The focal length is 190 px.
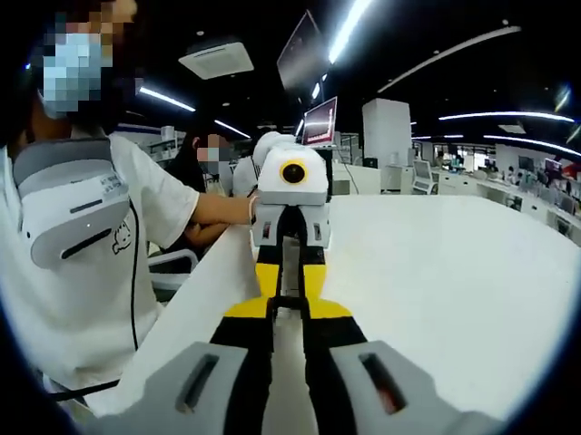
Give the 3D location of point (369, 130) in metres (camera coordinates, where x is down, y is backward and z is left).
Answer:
(-2.263, -4.438, -2.094)

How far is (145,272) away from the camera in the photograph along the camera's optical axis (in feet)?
0.859

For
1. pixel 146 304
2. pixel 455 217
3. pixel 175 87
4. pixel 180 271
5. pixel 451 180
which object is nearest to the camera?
pixel 146 304

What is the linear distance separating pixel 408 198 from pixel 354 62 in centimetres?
360.1

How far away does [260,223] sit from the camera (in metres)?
0.207

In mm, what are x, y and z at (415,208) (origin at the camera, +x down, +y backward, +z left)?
(-20, -473, -364)

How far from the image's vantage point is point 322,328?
7.6 cm

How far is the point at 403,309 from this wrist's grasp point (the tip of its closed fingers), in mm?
110

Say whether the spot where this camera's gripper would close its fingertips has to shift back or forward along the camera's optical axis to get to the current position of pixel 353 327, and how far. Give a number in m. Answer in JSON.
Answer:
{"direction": "back", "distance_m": 0.055}

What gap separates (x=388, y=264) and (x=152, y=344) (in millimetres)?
291

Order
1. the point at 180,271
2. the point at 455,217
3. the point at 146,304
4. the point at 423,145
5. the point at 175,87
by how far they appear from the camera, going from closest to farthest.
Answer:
the point at 146,304, the point at 455,217, the point at 180,271, the point at 175,87, the point at 423,145

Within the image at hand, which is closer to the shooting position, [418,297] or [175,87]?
[418,297]

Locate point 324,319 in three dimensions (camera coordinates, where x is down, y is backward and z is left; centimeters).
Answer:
(5.1, -8.2, -1.7)

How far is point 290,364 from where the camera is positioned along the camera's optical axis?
110mm

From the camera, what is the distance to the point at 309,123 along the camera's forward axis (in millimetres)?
1016

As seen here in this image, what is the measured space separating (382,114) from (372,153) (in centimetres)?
106.8

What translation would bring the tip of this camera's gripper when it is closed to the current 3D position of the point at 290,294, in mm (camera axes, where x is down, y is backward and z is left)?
(30, -65, 11)

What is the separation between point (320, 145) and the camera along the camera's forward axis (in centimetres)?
87.7

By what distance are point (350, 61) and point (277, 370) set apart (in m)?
4.106

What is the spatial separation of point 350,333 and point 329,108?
3.068 ft

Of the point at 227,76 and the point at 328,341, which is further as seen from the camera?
the point at 227,76

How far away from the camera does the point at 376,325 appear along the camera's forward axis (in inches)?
5.43

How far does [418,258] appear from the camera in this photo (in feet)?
0.764

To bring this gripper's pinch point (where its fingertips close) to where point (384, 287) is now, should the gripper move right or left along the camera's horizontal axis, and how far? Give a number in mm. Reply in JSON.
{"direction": "right", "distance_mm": 96}

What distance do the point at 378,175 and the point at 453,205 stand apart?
62.88 inches

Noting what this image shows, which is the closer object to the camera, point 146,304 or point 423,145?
point 146,304

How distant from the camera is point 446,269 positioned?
19.3 cm
